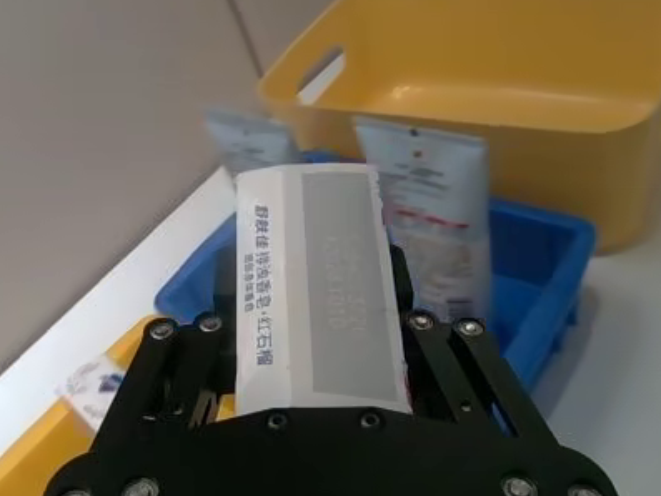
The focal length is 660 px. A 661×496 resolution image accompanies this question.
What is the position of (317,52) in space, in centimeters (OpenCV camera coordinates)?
(-1.1, -15.7, 51.6)

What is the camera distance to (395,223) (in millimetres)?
367

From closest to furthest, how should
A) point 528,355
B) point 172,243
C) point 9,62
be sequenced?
point 528,355 < point 9,62 < point 172,243

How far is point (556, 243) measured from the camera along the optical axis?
0.405 m

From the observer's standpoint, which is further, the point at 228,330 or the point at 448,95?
the point at 448,95

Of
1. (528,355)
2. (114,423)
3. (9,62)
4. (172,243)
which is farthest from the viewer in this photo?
(172,243)

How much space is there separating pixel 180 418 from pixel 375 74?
0.496 metres

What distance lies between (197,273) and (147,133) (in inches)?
7.14

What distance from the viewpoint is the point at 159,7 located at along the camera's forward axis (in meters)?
0.535

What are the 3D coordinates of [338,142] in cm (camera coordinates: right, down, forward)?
(0.6, -7.4, 45.8)

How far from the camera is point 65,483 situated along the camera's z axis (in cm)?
10.3

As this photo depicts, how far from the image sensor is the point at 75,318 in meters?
0.552

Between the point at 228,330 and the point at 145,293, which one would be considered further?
the point at 145,293

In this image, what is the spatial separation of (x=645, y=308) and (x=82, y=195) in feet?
1.437

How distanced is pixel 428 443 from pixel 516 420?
0.076ft

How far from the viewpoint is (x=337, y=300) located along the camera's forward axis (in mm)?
146

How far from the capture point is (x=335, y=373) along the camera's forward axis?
13.6 centimetres

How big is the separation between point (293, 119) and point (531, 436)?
1.233ft

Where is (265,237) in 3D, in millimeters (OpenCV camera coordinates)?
(-15, -3, 153)

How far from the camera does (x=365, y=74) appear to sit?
0.575 m

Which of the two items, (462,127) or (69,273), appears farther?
(69,273)

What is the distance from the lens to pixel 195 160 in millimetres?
630

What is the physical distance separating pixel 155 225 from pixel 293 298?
19.88 inches
